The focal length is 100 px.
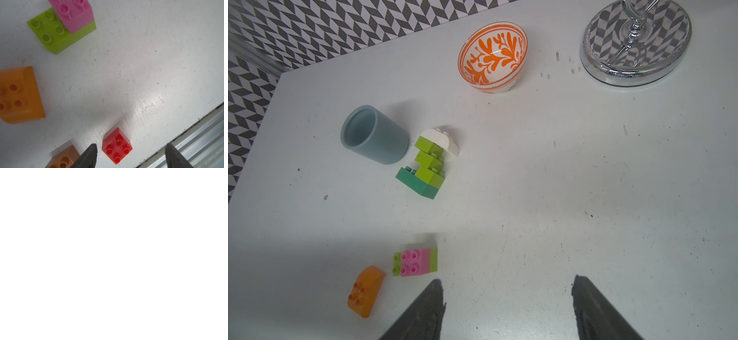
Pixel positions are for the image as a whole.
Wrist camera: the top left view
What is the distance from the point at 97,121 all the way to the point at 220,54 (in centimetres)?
24.2

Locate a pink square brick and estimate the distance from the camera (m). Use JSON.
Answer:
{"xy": [75, 13], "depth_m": 0.110}

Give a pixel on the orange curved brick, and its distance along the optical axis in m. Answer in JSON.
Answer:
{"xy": [14, 95], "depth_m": 0.121}

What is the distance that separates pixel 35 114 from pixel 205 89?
259 millimetres

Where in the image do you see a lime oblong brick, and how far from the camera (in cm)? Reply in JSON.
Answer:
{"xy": [51, 31], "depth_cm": 12.8}

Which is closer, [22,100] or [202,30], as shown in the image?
[22,100]

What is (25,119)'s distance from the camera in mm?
124

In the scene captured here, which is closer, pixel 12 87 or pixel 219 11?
pixel 12 87

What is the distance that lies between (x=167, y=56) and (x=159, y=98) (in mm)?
65

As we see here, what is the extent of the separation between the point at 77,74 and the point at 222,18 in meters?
0.260

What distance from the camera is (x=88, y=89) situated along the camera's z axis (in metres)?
0.146

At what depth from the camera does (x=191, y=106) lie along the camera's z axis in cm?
15.3

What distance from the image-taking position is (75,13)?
11.0 centimetres

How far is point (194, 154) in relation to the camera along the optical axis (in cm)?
15.4

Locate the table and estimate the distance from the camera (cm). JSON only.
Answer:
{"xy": [144, 72], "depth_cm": 14.9}

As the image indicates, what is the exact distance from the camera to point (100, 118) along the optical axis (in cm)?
14.8

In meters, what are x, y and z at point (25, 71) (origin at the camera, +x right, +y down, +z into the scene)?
(-0.097, -0.012, 0.129)

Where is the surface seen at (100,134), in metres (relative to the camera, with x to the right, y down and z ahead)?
(-0.016, 0.073, 0.148)

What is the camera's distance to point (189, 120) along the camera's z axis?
0.154 m

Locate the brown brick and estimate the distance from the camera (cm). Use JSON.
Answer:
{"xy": [63, 159], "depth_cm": 12.4}

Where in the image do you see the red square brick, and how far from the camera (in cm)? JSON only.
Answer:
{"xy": [117, 145], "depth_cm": 12.6}

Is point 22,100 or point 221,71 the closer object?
point 22,100

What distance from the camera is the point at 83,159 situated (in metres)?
0.069
